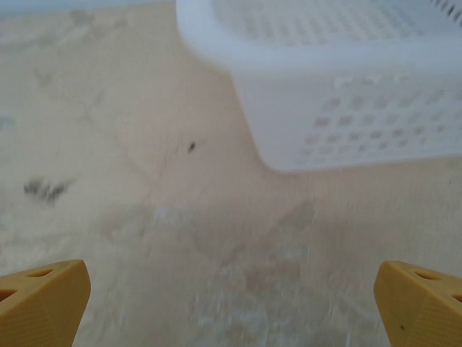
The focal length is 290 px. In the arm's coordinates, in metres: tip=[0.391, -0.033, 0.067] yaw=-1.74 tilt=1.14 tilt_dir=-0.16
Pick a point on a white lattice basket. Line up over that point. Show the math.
White lattice basket: pixel (346, 123)
Spot straight below the gripper: (234, 313)
Error right in the image ≈ 0.051 m
Error up in the image ≈ 0.063 m
Image right, in the arm's axes = (cos(yaw), sin(yaw)) = (cos(-1.74), sin(-1.74)) = (-0.168, -0.986)
Image up, in the arm's axes = (-sin(yaw), cos(yaw)) = (0.986, -0.168)
Move = error right · image right + error up · image up = 0.051 · (-0.168, -0.986) + 0.063 · (0.986, -0.168) = (0.054, -0.061) m
Target = tip + move = (0.391, -0.033) + (0.054, -0.061) = (0.445, -0.094) m
Distance to move = √(0.054² + (-0.061)²) = 0.081 m
Lined up before moving (within 0.02 m)? 0.081 ≥ 0.02, so no
